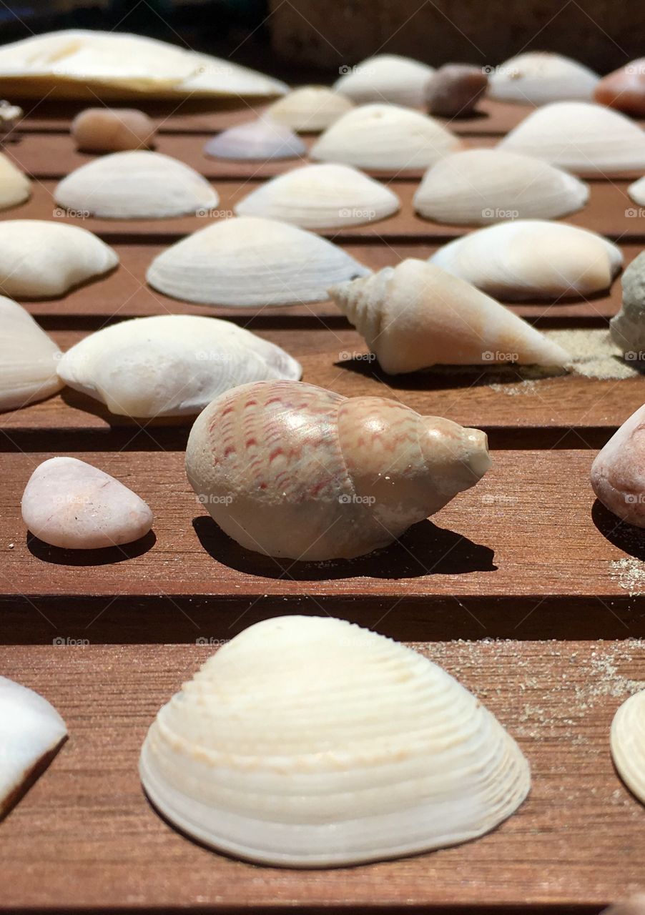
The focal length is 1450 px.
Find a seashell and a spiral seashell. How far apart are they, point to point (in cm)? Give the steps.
Seashell: pixel (328, 750), depth: about 16.1 cm
Spiral seashell: pixel (326, 470), depth: about 19.3 cm
Difference across the image: about 3.1 cm
Depth difference = 19.3 - 16.1 = 3.2 cm
Distance = sqrt(difference across the image^2 + depth difference^2) = sqrt(3.1^2 + 3.2^2) = 4.5 cm
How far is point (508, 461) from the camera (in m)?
0.225
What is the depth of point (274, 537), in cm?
19.6
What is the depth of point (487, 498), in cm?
21.4
